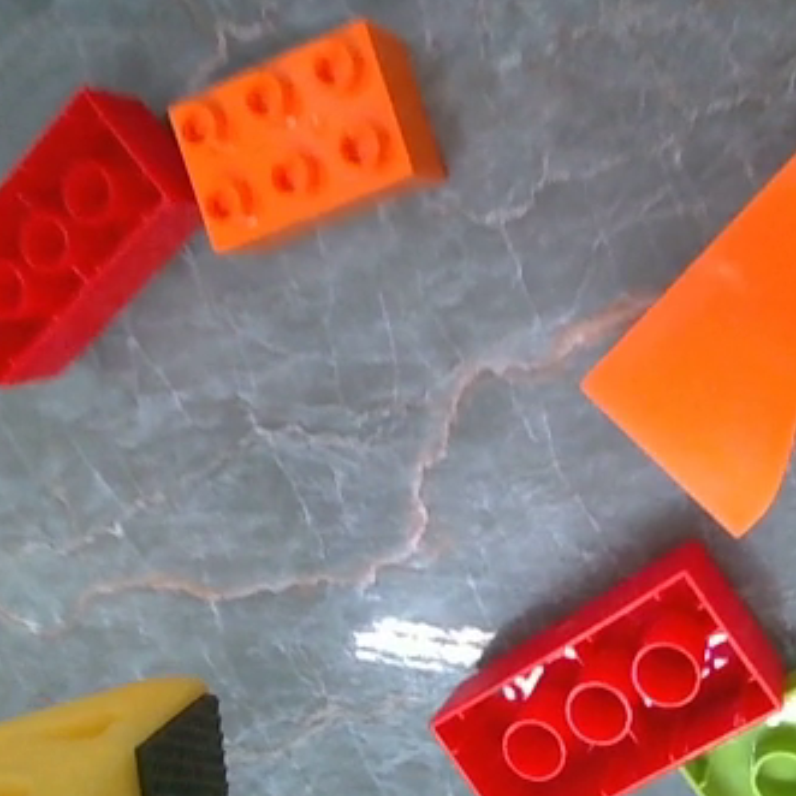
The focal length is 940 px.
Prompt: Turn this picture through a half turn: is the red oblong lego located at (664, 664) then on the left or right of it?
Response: left

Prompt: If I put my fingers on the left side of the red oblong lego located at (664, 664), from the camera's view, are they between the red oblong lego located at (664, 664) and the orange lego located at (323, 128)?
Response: yes

